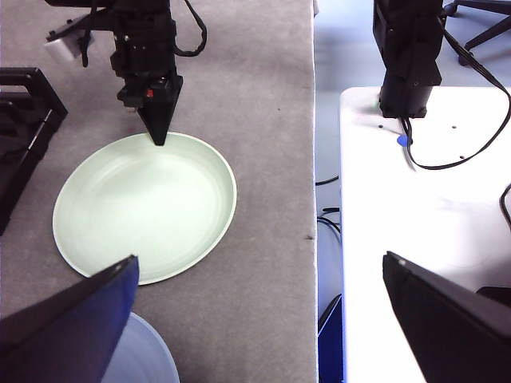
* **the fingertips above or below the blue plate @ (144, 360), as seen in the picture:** above
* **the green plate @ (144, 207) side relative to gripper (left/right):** left
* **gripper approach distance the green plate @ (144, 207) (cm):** 28
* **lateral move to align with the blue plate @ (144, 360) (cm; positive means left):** 10
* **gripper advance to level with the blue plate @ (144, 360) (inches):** 5
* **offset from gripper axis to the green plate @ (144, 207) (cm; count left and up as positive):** [14, -9]
